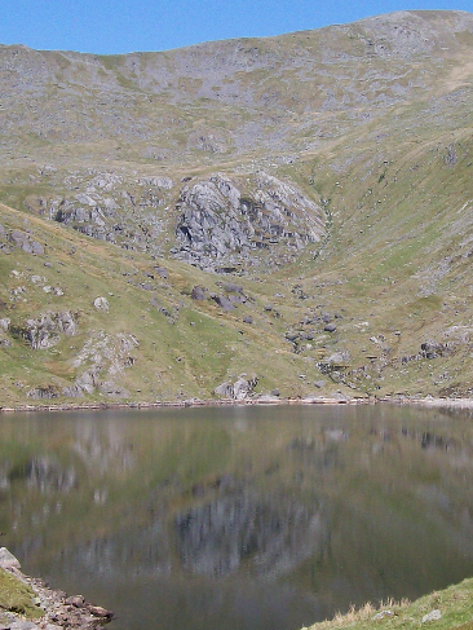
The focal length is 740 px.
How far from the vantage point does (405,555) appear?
6515 centimetres

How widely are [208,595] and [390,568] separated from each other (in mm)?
15117

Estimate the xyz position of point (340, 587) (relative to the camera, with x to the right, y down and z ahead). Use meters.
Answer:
(8.21, 21.22, 57.89)

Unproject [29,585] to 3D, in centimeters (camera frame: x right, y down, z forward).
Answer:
(-1594, 2108, 5976)

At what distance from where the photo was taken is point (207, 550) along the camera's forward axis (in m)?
71.3

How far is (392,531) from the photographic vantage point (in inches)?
2907

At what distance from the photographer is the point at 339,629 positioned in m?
36.8

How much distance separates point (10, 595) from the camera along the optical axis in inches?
2164

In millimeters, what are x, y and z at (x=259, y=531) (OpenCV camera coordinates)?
(2534, 22344, 77260)

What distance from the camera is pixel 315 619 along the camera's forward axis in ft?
169

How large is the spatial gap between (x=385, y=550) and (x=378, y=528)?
8035 millimetres

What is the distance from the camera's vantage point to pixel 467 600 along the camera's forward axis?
101 feet

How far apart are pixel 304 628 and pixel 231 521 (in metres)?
36.6

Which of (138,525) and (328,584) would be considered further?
(138,525)

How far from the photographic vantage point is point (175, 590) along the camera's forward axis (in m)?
60.5

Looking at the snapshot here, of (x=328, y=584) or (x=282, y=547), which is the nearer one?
(x=328, y=584)

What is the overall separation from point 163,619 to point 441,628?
30391 mm

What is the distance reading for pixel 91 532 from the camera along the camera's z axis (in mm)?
77906

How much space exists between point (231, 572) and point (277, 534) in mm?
11651

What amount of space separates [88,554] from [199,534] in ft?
38.2

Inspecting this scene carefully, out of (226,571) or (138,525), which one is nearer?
(226,571)
